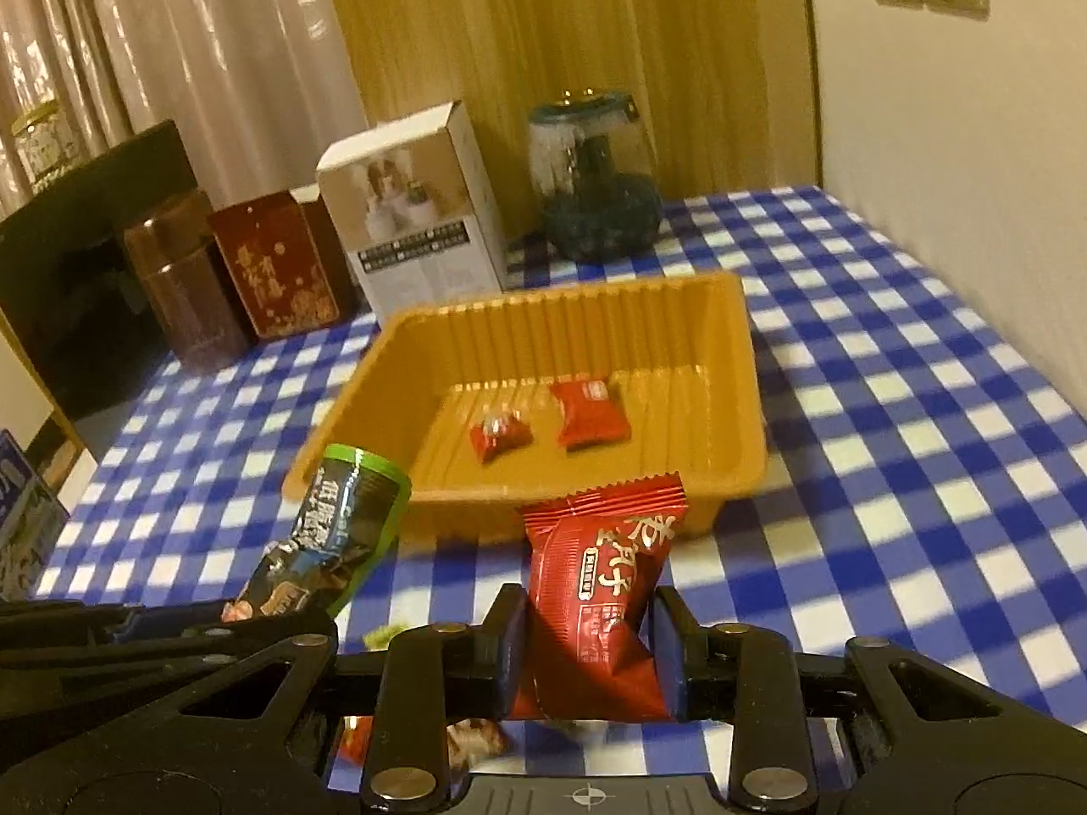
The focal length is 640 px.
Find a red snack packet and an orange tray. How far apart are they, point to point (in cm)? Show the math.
Red snack packet: at (591, 418), depth ≈ 41.9 cm
Orange tray: at (672, 346), depth ≈ 45.9 cm
Offset in the image plane ≈ 8.1 cm
Depth offset = 45.9 − 41.9 = 4.0 cm
Total distance = √(offset in the image plane² + depth offset²) = √(8.1² + 4.0²) = 9.0 cm
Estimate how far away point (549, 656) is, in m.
0.129
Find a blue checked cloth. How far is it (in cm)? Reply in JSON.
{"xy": [935, 503], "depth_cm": 32.7}
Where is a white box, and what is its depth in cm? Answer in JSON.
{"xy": [408, 196], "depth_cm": 52.5}
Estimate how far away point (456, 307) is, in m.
0.475
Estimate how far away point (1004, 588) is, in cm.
27.4
